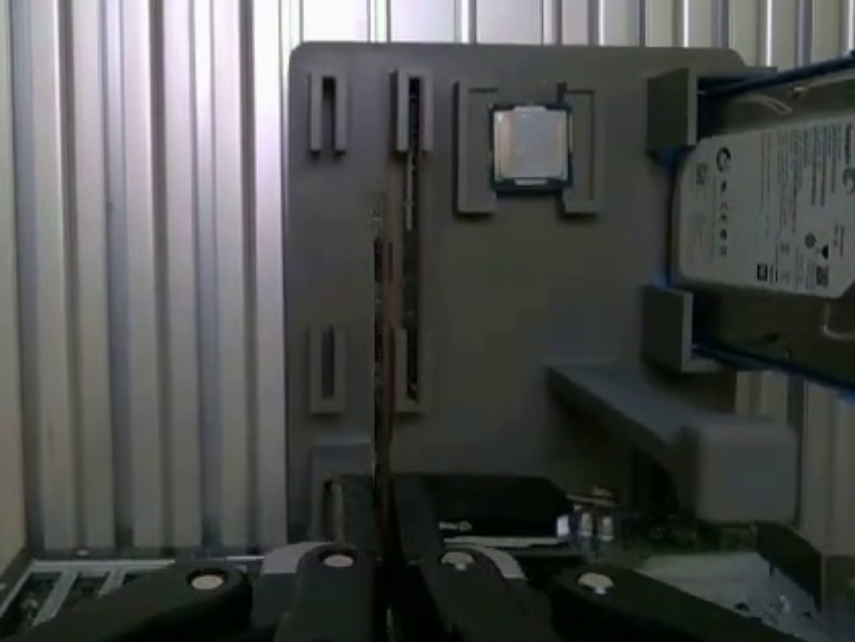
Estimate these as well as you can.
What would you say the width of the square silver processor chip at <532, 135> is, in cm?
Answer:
about 3.3 cm
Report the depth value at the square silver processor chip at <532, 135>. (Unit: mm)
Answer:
about 343 mm
